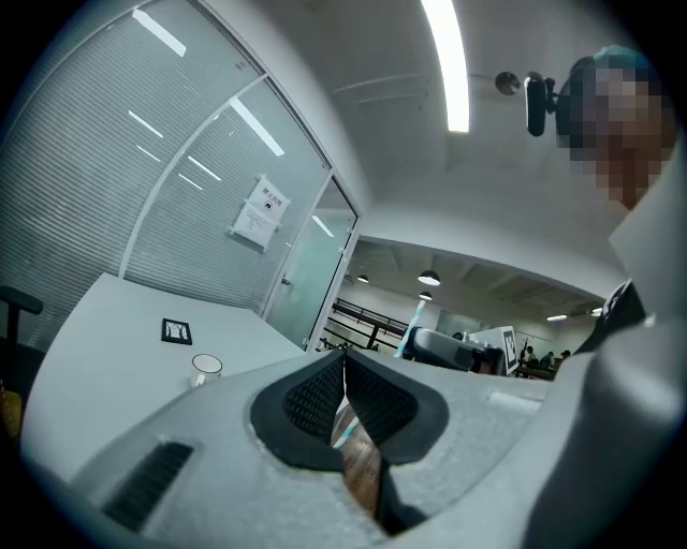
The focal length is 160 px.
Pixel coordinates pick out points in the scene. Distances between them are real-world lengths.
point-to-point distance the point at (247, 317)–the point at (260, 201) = 3 feet
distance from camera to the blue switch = no blue switch in this image
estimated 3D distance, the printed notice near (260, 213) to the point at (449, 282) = 24 feet
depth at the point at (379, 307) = 21 feet
